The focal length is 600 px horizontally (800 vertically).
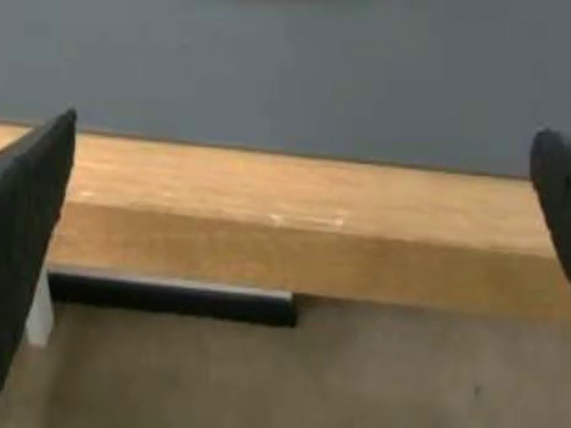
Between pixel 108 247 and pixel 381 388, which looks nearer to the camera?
pixel 108 247

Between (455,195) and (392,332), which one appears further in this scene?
(392,332)

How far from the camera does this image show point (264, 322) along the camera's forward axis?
3.941ft

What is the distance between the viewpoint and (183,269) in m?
0.19

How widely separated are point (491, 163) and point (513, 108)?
3.5cm

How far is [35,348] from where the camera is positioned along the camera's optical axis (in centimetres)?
110.0

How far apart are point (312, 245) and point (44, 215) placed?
0.09 m

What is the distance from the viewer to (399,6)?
278 mm

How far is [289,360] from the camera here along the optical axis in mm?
1151

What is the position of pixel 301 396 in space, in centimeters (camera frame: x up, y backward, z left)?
(-24.9, -110.6, -2.7)

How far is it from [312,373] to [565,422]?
0.47 meters

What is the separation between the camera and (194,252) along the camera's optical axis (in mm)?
184

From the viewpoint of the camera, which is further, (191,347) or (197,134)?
(191,347)

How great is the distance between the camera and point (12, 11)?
0.767 ft

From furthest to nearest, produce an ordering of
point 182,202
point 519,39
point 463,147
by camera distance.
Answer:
1. point 519,39
2. point 463,147
3. point 182,202

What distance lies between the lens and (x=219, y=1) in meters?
0.26

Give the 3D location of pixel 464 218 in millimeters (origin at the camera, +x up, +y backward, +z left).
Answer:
(-1, -189, -56)

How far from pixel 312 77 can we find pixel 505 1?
0.410 ft

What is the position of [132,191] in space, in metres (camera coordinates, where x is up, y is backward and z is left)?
(0.005, -0.178, 0.047)

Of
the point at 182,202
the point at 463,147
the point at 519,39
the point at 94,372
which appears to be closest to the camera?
the point at 182,202

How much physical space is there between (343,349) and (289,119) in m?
1.00

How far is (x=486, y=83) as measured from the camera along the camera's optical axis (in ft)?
0.79

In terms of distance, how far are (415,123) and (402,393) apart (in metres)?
0.97
